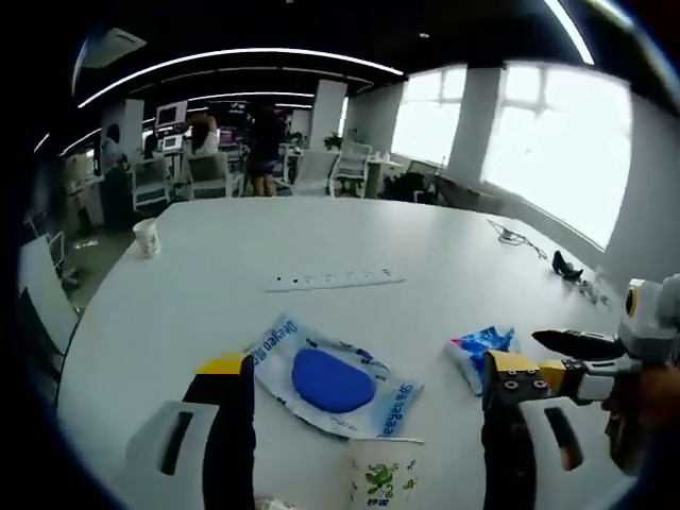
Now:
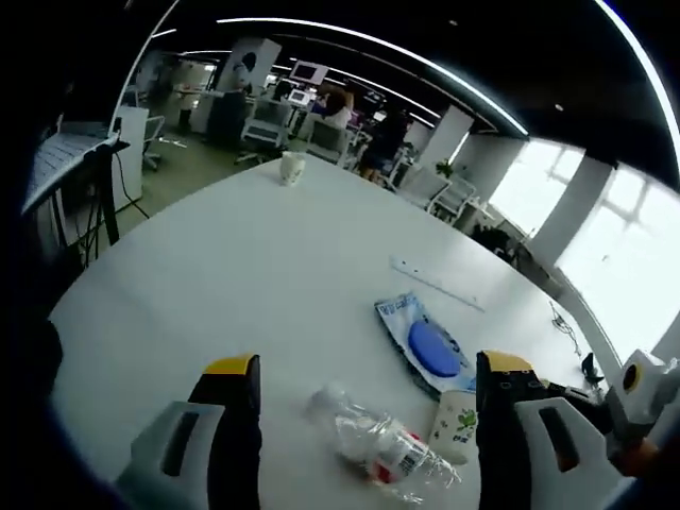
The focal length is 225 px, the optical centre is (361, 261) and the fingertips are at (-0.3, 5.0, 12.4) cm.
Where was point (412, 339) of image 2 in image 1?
[298, 378]
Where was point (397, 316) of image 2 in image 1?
[271, 358]
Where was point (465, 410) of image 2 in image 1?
[373, 466]
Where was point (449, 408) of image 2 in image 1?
[355, 465]
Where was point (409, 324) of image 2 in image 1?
[291, 360]
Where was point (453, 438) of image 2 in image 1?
[367, 503]
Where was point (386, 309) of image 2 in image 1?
[254, 357]
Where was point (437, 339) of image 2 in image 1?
[333, 362]
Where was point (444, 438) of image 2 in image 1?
[359, 502]
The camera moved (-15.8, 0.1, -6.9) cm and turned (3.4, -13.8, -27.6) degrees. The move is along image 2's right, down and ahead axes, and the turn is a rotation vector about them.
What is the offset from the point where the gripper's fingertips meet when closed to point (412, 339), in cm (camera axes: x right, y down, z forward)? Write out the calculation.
In image 1: (298, 378)
Lens distortion: too large to triangulate
Estimated depth ≈ 31.2 cm
Right of the camera ≈ 7.6 cm
Down from the camera ≈ 11.5 cm
Offset = (right, down, depth) - fingertips = (7.6, 11.5, 31.2) - (-0.3, 5.0, 12.4) = (7.9, 6.5, 18.8) cm
Would closing now pinch that exact spot? no
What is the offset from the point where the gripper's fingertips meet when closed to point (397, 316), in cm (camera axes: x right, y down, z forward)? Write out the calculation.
In image 1: (271, 358)
Lens distortion: too large to triangulate
Estimated depth ≈ 34.1 cm
Right of the camera ≈ 5.7 cm
Down from the camera ≈ 8.5 cm
Offset = (right, down, depth) - fingertips = (5.7, 8.5, 34.1) - (-0.3, 5.0, 12.4) = (6.0, 3.5, 21.7) cm
Would closing now pinch that exact spot? no
